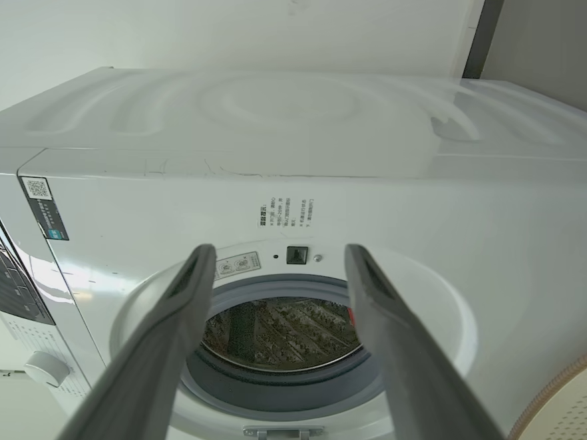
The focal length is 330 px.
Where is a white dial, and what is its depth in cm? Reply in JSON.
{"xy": [47, 369], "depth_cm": 42.1}
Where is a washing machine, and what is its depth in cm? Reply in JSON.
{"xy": [520, 211], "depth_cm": 29.7}
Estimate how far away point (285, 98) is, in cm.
50.8
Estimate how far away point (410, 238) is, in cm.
31.1
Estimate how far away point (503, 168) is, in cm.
30.3
